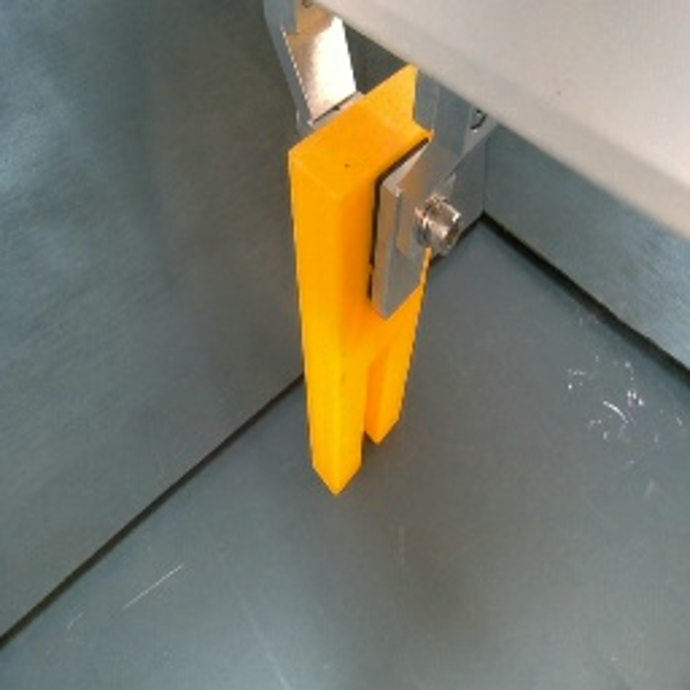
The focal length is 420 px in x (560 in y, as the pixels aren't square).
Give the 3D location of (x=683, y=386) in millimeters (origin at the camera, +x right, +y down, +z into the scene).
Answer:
(207, 17, 249)

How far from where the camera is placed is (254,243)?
24.0cm

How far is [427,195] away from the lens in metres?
0.122

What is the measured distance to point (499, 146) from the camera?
1.026 ft

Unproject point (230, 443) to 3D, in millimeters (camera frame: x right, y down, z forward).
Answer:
(-61, 41, 244)

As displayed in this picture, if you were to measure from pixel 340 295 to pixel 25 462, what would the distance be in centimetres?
16.5

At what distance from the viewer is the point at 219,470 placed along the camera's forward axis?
236 millimetres

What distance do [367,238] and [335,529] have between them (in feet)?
0.419

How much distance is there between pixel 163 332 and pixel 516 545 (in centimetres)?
19.8

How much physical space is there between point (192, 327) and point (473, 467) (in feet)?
0.534

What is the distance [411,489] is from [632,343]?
0.163 meters

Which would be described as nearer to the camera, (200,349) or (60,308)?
(60,308)

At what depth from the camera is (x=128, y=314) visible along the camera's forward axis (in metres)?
0.212

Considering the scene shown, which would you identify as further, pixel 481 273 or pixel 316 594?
pixel 481 273

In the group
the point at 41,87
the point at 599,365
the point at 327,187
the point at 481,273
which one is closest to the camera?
the point at 327,187

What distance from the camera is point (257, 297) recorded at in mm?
242

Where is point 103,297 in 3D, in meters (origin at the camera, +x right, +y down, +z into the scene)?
(-0.115, -0.019, 0.206)

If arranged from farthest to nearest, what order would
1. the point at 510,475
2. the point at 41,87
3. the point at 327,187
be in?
the point at 510,475, the point at 41,87, the point at 327,187

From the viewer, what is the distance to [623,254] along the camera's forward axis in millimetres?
265

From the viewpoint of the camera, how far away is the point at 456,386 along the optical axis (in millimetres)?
257

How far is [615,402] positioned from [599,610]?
9.5 centimetres

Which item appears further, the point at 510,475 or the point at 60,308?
the point at 510,475

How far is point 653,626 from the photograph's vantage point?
0.627 feet
